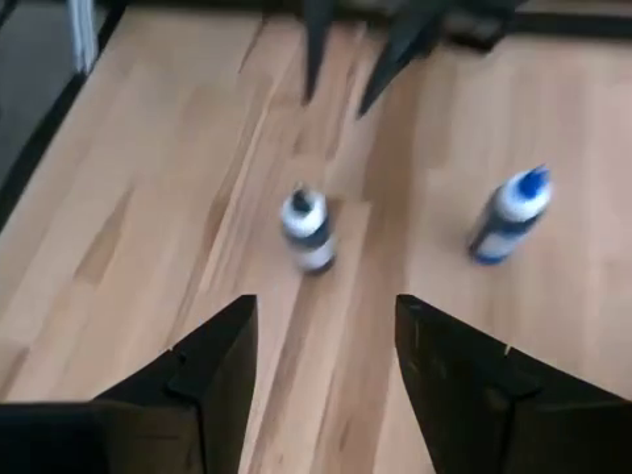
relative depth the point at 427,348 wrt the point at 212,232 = -30.8 cm.
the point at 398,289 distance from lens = 35.7 cm.
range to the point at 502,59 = 44.4 cm.
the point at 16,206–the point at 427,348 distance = 48.1 cm.
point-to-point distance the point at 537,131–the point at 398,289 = 20.4 cm.
